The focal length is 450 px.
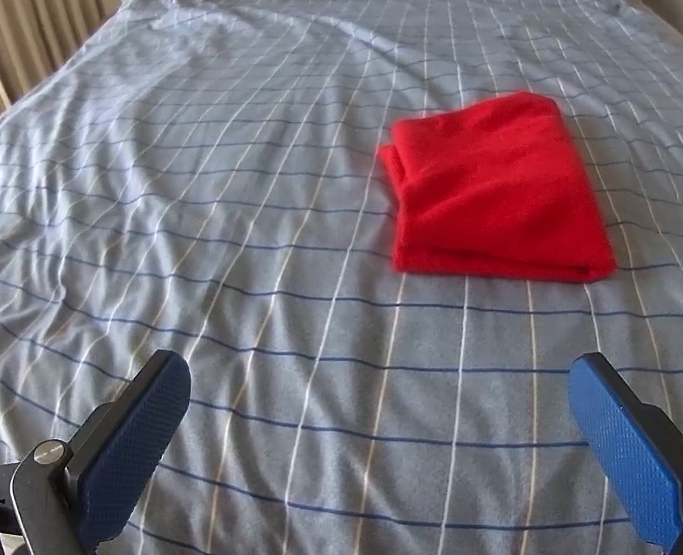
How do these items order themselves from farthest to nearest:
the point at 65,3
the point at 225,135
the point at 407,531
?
1. the point at 65,3
2. the point at 225,135
3. the point at 407,531

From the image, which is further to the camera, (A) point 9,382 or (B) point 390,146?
(B) point 390,146

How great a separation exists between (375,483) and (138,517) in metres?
0.15

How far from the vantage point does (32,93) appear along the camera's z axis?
0.73m

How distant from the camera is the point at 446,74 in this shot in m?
0.57

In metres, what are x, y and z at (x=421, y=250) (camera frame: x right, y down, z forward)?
(0.061, -0.020, 0.343)

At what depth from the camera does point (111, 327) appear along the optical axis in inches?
13.46

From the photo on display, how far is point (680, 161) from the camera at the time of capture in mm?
403

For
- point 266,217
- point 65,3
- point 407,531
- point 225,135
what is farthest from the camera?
point 65,3

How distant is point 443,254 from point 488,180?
0.08 meters

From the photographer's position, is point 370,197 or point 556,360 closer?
point 556,360

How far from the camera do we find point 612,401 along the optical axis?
82 mm

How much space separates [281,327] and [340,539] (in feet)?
0.51

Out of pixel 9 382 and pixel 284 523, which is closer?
pixel 284 523

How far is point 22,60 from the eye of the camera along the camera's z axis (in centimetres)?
143.8

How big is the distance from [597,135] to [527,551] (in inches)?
17.43

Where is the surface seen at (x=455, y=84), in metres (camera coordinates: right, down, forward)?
(0.150, -0.254, 0.550)

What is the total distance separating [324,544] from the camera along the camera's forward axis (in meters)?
0.23

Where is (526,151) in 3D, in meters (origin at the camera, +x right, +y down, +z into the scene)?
(0.171, -0.115, 0.386)

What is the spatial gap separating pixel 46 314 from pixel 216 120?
1.058 feet

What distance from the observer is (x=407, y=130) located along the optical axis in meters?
0.43

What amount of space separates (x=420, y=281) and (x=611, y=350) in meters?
0.15

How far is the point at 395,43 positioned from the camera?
2.199ft
